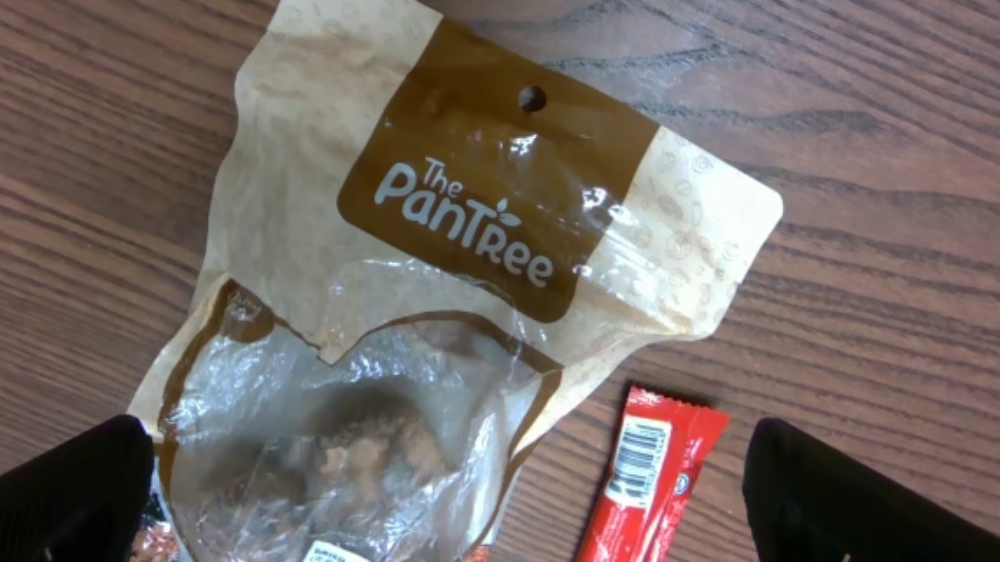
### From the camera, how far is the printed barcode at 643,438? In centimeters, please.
about 19 centimeters

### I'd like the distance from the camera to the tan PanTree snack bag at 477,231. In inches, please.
about 6 inches

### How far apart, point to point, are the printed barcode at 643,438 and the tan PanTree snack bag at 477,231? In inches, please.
about 4 inches

